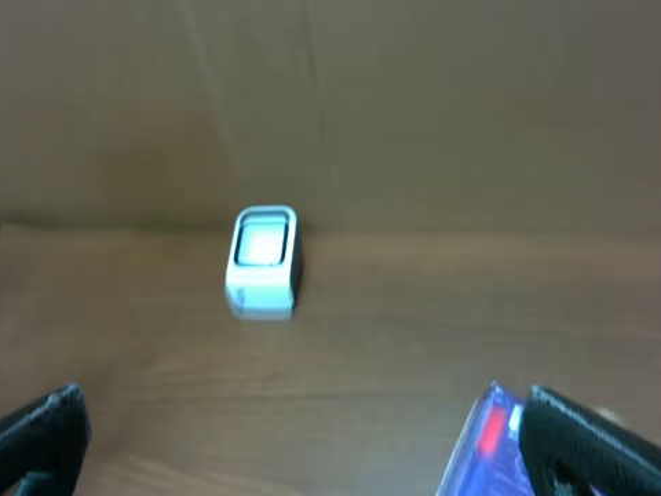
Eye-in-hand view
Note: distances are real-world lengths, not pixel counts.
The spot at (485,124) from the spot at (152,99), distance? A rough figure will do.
~45cm
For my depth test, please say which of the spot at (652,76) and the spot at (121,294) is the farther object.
the spot at (121,294)
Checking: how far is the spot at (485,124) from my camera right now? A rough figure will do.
~55cm
